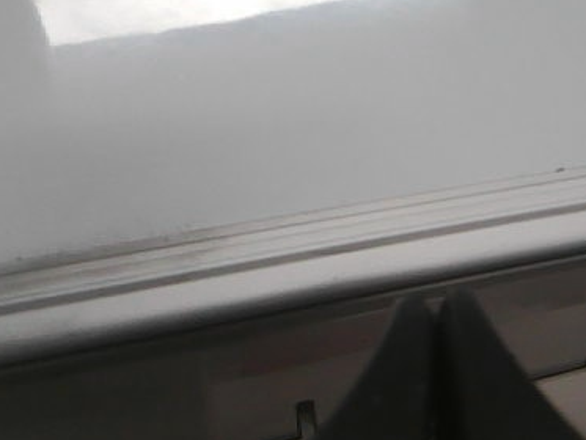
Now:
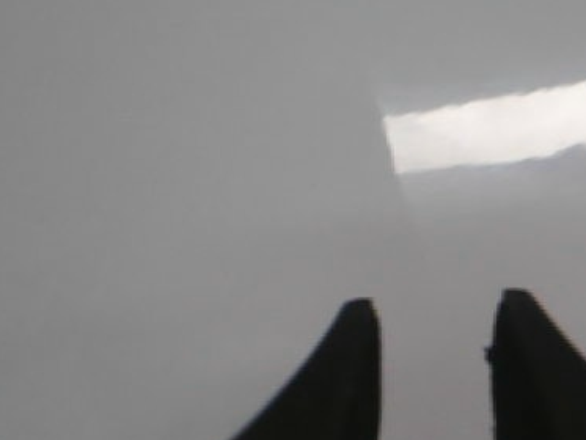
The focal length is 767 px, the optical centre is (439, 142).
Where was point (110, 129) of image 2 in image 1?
out of view
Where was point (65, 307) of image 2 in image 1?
out of view
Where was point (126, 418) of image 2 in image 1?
out of view
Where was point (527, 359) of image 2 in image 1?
on the gripper
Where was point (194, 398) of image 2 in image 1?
out of view
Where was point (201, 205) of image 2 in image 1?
out of view
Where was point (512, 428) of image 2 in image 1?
on the gripper
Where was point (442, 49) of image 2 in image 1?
out of view
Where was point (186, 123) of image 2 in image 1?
out of view
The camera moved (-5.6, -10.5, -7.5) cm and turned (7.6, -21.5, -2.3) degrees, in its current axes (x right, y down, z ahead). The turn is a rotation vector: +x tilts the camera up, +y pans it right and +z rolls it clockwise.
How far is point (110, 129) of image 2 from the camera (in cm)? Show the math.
Match in image 1: out of view, so can't triangulate
Estimated depth ≈ 34.8 cm
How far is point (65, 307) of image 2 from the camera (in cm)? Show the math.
Match in image 1: out of view, so can't triangulate
Estimated depth ≈ 32.1 cm
